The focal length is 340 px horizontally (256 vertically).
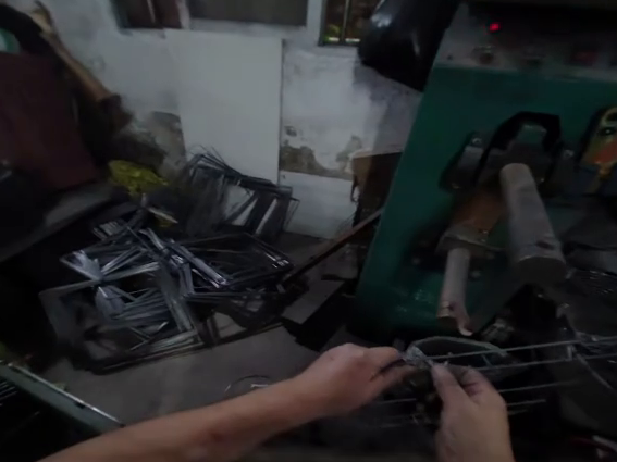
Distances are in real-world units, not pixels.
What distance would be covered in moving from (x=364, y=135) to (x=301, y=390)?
123.2 cm

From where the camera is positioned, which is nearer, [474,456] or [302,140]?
[474,456]

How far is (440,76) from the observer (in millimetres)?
550

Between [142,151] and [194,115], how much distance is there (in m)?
0.39

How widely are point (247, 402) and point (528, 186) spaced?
1.459 feet

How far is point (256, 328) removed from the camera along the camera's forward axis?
113.3cm

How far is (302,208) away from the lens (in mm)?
1571

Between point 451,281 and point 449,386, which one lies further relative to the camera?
point 451,281

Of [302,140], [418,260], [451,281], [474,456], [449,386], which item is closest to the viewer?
[474,456]

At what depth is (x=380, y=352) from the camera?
0.30 m

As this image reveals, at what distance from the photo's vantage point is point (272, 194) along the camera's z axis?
4.760 feet

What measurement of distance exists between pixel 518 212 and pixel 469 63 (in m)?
0.35

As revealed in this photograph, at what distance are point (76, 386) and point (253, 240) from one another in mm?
864

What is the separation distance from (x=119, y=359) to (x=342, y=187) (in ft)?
3.93

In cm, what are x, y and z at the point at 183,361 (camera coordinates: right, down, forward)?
(-39.0, 53.9, 100.3)

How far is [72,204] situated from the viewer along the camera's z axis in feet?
4.05

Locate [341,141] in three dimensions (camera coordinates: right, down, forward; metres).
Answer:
(0.127, -0.448, 1.358)

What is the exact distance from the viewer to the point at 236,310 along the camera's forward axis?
3.911 ft

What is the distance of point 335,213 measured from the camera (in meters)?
1.55

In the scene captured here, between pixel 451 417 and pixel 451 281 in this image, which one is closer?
pixel 451 417

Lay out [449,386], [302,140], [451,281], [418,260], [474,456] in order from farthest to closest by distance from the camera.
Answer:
[302,140]
[418,260]
[451,281]
[449,386]
[474,456]

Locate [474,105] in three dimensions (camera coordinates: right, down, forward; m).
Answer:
(0.257, -0.256, 0.557)

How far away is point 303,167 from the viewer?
1464mm
